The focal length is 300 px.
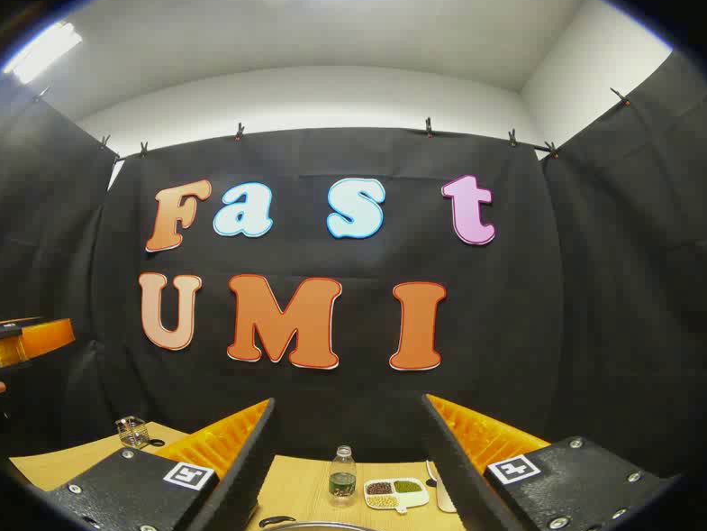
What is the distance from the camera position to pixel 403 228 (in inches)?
36.85

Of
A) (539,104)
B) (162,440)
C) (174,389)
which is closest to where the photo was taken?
(162,440)

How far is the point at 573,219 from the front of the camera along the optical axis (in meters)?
0.907

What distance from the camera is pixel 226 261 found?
0.872 metres

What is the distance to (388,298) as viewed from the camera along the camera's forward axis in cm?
86.0

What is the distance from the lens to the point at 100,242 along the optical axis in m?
0.793

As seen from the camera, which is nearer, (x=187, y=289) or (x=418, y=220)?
(x=187, y=289)

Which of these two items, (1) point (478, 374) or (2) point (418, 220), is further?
(2) point (418, 220)

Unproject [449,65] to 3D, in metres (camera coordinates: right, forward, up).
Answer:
(0.836, 1.783, 1.934)

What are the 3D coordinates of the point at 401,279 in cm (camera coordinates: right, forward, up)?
(14.8, 88.0, -4.7)

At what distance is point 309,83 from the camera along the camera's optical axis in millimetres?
1777

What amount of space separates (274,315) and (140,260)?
598 millimetres

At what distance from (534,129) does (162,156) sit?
240.4cm

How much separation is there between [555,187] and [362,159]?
2.877ft

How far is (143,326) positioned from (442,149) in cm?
140.1

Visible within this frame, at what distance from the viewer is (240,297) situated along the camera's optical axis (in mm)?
833

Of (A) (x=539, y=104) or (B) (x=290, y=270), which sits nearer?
(B) (x=290, y=270)

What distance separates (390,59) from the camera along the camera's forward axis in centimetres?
181.2

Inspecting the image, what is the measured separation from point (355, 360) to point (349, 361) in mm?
16

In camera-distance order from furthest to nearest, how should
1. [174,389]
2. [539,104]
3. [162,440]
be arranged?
1. [539,104]
2. [174,389]
3. [162,440]

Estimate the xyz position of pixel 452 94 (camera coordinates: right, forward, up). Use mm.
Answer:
(773, 1761, 1499)

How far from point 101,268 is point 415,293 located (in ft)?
3.778

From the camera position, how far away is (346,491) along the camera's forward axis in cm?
42.9
